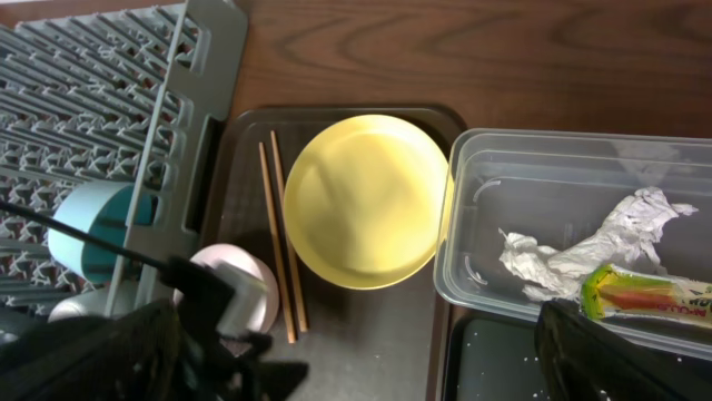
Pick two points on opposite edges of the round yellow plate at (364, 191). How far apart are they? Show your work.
Actual size ~ 18.9 cm
Edges: (349, 287), (377, 115)
Size in the image = sqrt((377 - 349)**2 + (287 - 115)**2) = 174 px
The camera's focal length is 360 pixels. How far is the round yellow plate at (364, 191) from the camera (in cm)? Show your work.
Depth = focal length * actual size / size in the image = 360 * 18.9 / 174 = 39.1 cm
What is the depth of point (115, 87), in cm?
55.3
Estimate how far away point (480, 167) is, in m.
0.345
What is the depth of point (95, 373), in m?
0.066
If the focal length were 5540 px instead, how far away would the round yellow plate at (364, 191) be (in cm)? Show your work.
Depth = focal length * actual size / size in the image = 5540 * 18.9 / 174 = 601.8 cm
